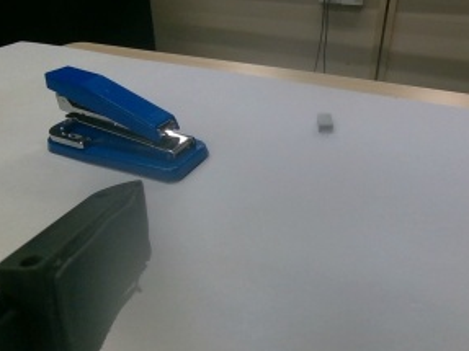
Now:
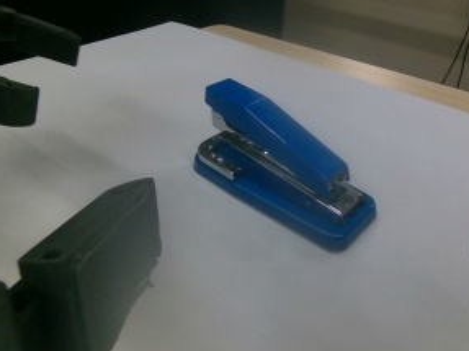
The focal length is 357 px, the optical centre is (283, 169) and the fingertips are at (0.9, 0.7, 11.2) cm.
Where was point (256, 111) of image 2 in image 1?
[93, 87]
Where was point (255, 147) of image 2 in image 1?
[98, 117]
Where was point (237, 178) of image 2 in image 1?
[88, 147]
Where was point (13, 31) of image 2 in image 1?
out of view
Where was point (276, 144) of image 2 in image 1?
[113, 108]
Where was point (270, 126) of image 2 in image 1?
[106, 96]
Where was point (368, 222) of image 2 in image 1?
[202, 158]
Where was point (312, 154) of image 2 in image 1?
[143, 111]
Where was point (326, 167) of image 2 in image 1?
[154, 118]
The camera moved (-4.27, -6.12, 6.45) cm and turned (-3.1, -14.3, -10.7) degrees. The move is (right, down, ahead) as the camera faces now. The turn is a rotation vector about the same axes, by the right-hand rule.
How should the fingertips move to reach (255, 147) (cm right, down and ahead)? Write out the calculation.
Same point in image 1: (98, 117)
Lens distortion: small
Without the rotation = (98, 117) rotated by (3.1, 14.3, 10.7) degrees = (211, 79)
Parallax in y = 79 - 147 = -68 px
Pixels from centre = 79 - 169 = -90 px
Depth = (focal length * move down - pixels from centre * move ahead) / parallax = (357 * (-6.12) - (-90) * 6.45) / (-68) = (-2184.84 - (-580.5)) / (-68) = -1604.34 / (-68) = 23.6 cm
Right of the camera = (x - centre x) * depth / focal length = (255 - 283) * 23.6 / 357 = -1.9 cm
Down from the camera = (y - centre y) * depth / focal length = (147 - 169) * 23.6 / 357 = -1.5 cm
From the fingertips = (right, down, depth) - fingertips = (-1.9, -1.5, 23.6) - (0.9, 0.7, 11.2) = (-2.8, -2.2, 12.4) cm
Between the fingers? no
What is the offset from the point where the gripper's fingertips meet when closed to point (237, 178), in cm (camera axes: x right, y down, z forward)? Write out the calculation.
Same point in image 1: (88, 147)
Lens distortion: small
Without the rotation = (88, 147) rotated by (3.1, 14.3, 10.7) degrees = (199, 106)
Parallax in y = 106 - 178 = -72 px
Pixels from centre = 106 - 169 = -63 px
Depth = (focal length * move down - pixels from centre * move ahead) / parallax = (357 * (-6.12) - (-63) * 6.45) / (-72) = (-2184.84 - (-406.35)) / (-72) = -1778.49 / (-72) = 24.7 cm
Right of the camera = (x - centre x) * depth / focal length = (237 - 283) * 24.7 / 357 = -3.2 cm
Down from the camera = (y - centre y) * depth / focal length = (178 - 169) * 24.7 / 357 = 0.6 cm
From the fingertips = (right, down, depth) - fingertips = (-3.2, 0.6, 24.7) - (0.9, 0.7, 11.2) = (-4.1, -0.1, 13.5) cm
Between the fingers? no
